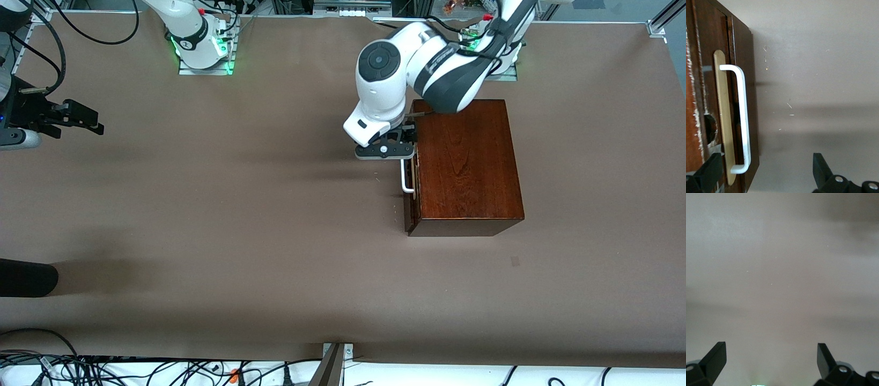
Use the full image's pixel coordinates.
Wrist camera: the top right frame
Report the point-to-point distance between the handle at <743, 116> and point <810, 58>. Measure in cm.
21.1
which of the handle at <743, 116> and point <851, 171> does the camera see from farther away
point <851, 171>
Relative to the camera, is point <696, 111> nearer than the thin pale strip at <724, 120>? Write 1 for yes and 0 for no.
1
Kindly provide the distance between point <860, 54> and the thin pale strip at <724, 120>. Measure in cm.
30.5
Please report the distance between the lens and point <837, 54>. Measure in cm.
34.4
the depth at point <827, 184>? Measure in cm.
10.0
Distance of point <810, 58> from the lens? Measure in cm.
35.0
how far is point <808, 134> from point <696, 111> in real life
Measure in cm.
27.5
